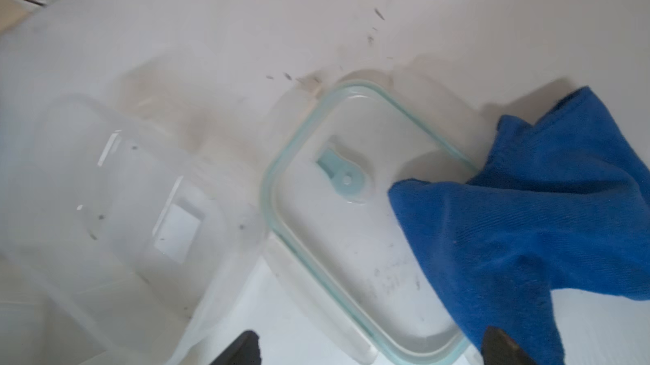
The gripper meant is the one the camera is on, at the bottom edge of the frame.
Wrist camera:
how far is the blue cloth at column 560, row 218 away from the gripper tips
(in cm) 14.9
